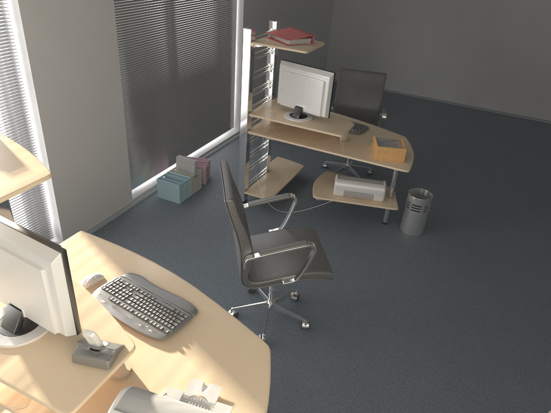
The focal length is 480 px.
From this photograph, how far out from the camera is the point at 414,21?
7.37 metres

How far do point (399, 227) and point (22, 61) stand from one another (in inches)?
126

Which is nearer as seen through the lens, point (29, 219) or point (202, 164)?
point (29, 219)

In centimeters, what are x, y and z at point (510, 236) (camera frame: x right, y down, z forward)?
(212, 27, 431)

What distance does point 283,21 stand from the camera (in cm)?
619

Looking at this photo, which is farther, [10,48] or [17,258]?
[10,48]

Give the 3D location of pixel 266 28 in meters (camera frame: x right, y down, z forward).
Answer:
(-0.11, -2.17, 5.81)

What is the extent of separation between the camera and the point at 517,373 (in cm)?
294

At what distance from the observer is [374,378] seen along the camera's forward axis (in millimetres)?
2826

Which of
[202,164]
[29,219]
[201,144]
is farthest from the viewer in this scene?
[201,144]

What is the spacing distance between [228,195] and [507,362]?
207 cm

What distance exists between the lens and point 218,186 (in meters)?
4.73

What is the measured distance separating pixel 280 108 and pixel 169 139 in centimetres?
122

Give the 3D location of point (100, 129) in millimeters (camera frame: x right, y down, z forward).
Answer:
(-1354, -594, 3700)

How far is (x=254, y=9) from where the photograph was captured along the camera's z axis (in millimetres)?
5413

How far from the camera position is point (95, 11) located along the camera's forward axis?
333 cm

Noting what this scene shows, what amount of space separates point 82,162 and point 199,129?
1.75 metres

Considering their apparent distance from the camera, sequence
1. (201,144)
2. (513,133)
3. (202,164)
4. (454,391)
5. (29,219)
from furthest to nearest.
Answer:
(513,133), (201,144), (202,164), (29,219), (454,391)

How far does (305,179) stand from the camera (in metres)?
5.00

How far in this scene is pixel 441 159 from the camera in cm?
570

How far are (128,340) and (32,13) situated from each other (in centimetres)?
221

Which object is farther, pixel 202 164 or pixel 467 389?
pixel 202 164

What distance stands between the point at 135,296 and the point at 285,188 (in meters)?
2.77
